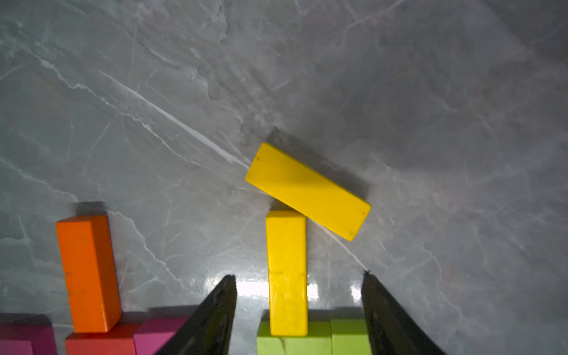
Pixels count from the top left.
Query: Sideways move to line up with the tilted yellow block @ 307,190, please. Give it in millimetres.
Result: right: 11 millimetres
Query: Hey, is the straight yellow block @ 286,245 within 110 millimetres of your fingertips right now? Return a boolean.
Result: true
Query: Report the distance the tilted yellow block @ 307,190 lies ahead of the fingertips along the gripper's heading. Give it in millimetres.
Result: 64 millimetres
